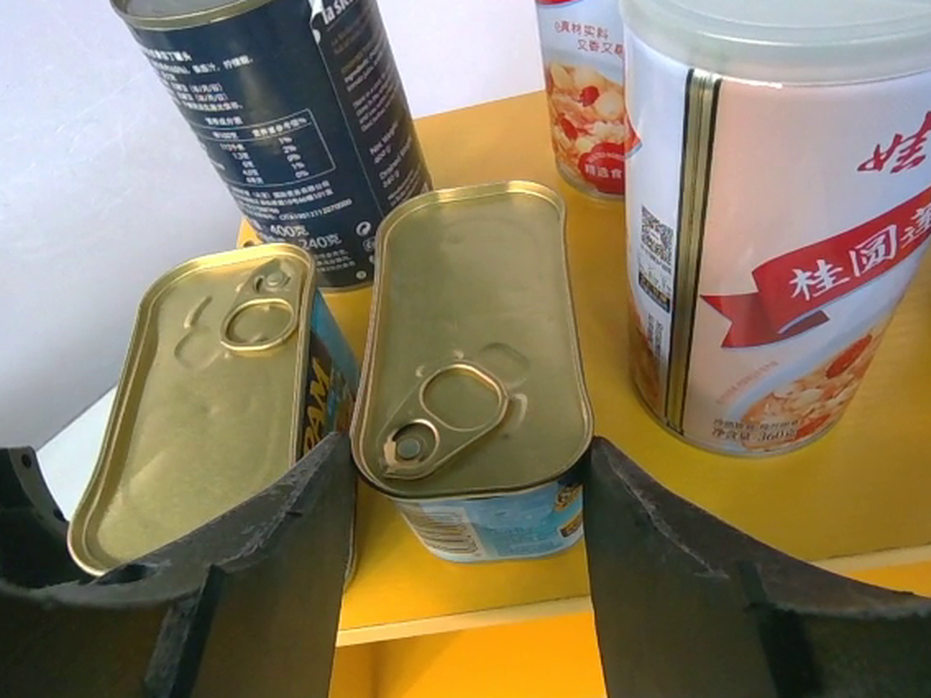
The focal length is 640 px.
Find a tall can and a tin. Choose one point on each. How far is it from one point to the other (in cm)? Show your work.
Tall can: at (281, 76), depth ≈ 18.1 cm
Tin: at (475, 417), depth ≈ 15.0 cm
Offset in the image plane ≈ 11.0 cm
Depth offset = 18.1 - 15.0 = 3.1 cm
Straight-line distance = sqrt(offset in the image plane^2 + depth offset^2) = sqrt(11.0^2 + 3.1^2) = 11.4 cm
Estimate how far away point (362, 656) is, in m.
0.308
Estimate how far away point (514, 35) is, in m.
0.570
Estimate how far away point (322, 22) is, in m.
0.177
